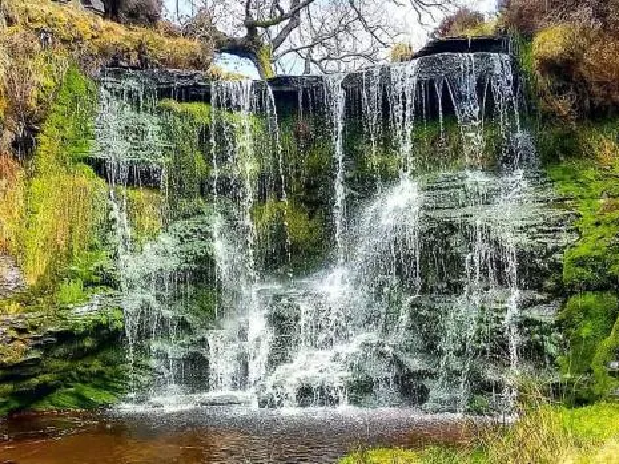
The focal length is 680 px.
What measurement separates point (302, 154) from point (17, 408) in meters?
5.56

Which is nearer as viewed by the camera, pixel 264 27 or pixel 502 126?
pixel 502 126

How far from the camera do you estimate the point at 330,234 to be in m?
10.4

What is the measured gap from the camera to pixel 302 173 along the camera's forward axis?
10.8 metres

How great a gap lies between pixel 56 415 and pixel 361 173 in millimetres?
5534

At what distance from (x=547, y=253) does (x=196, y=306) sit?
15.2ft

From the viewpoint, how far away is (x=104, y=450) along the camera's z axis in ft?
19.7

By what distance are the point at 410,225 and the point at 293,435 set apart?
3570 millimetres

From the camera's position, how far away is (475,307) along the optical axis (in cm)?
761

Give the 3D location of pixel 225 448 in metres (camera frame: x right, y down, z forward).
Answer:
(-0.73, 1.90, 5.91)

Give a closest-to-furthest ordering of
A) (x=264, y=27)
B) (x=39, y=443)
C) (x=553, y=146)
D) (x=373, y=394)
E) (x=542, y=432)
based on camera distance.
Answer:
(x=542, y=432)
(x=39, y=443)
(x=373, y=394)
(x=553, y=146)
(x=264, y=27)

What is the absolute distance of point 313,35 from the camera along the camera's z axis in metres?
20.4

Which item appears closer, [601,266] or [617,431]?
[617,431]

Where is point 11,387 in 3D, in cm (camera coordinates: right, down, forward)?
(-330, 172, 746)

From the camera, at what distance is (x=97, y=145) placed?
9402mm

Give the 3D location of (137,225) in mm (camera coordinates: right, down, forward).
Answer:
(-2379, -92, 9351)

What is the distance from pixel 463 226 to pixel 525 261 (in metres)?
0.90

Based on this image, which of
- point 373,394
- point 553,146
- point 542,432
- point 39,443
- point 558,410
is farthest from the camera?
point 553,146

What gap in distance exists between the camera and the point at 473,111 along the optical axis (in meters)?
9.97

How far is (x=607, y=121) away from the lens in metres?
8.85

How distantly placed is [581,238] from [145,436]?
4931 mm

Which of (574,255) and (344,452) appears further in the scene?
(574,255)

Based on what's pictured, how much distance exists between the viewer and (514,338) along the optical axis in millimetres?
7183
